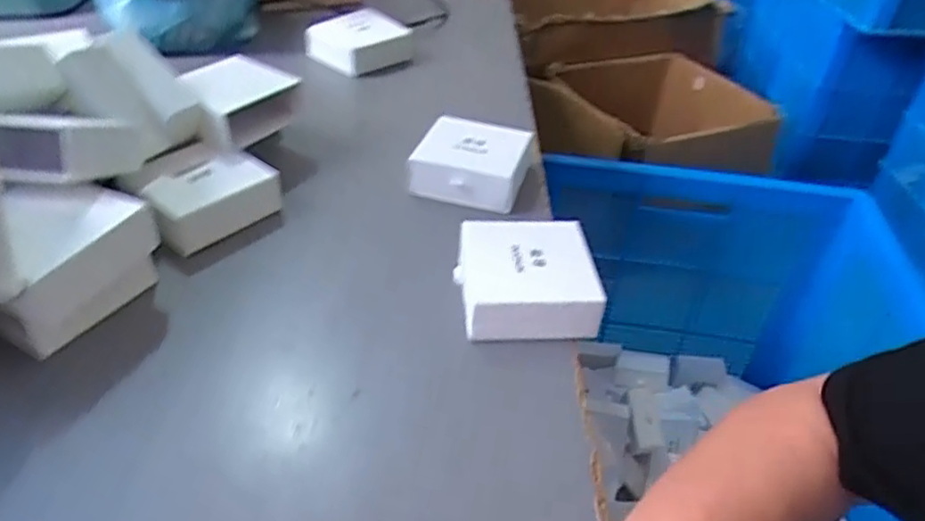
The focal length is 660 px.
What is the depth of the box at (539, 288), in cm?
48.7
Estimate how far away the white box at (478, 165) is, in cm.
61.8
